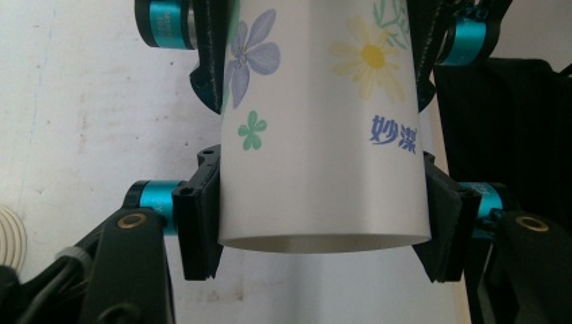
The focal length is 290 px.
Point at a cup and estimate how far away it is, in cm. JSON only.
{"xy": [323, 135], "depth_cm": 5.7}
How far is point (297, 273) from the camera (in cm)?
19.1
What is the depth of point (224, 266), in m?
0.192
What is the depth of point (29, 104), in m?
0.222
